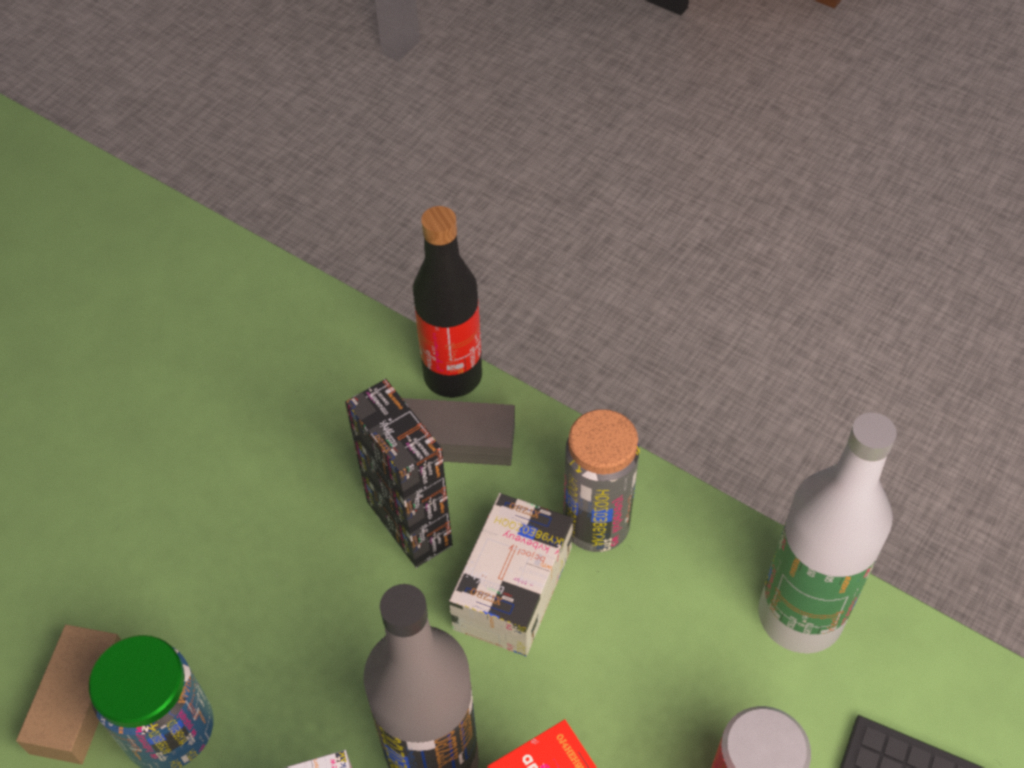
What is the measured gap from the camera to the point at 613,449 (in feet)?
3.491

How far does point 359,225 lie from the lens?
96.52 inches

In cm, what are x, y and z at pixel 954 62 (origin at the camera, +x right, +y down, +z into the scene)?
(92.5, -67.2, 268.6)

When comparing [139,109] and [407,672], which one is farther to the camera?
[139,109]

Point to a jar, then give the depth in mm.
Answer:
(151, 702), 987 mm

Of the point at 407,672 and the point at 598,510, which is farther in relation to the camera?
the point at 598,510

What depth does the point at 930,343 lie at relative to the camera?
7.456 feet

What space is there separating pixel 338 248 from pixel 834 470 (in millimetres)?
1604

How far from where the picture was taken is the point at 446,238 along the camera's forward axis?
3.640ft

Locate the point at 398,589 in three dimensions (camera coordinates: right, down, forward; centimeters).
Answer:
(-7.4, 13.3, 83.3)

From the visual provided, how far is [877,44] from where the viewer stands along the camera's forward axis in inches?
107.14

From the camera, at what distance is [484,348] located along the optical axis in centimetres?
228.1

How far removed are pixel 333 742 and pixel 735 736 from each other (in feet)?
1.127

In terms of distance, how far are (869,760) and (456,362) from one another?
20.10 inches

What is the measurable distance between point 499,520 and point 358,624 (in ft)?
0.516

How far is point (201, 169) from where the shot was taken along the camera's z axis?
2.542m

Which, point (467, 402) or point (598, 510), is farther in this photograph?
point (467, 402)

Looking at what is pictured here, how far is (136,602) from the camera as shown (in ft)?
3.804
